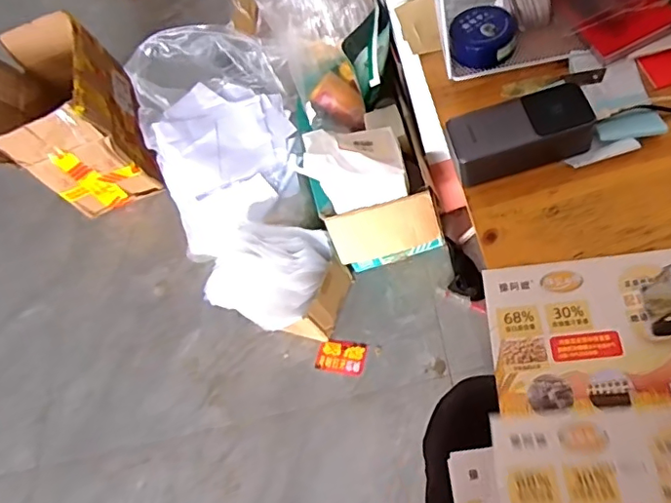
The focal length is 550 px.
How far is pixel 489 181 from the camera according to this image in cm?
50.6

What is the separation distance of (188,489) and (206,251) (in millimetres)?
416

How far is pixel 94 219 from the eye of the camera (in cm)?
128.3

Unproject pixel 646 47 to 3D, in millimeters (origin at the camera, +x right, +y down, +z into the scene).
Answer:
(319, -210, 517)

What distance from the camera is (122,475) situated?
1.017 meters

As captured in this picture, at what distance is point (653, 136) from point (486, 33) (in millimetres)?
199

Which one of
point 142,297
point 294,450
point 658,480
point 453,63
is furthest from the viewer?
point 142,297

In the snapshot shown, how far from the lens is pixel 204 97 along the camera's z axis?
1037mm

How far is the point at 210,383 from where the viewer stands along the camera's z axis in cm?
105.7

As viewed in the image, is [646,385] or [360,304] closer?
[646,385]

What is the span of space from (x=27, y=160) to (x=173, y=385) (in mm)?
494

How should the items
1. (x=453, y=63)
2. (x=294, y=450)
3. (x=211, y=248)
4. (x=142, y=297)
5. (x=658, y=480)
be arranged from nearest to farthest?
1. (x=658, y=480)
2. (x=453, y=63)
3. (x=294, y=450)
4. (x=211, y=248)
5. (x=142, y=297)

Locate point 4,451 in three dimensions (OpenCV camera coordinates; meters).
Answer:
(-0.555, 0.336, 1.041)

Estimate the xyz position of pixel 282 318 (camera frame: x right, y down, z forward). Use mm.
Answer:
(-82, 106, 927)

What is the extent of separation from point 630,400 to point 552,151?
0.755 ft

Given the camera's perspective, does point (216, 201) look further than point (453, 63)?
Yes

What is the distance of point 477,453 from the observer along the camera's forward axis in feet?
1.490

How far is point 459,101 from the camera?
0.568 metres

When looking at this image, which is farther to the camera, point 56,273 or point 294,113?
point 56,273

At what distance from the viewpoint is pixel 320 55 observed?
1026 mm

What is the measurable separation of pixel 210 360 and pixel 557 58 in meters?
0.812

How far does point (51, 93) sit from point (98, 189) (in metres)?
0.256

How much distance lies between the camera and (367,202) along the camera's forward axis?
0.876m
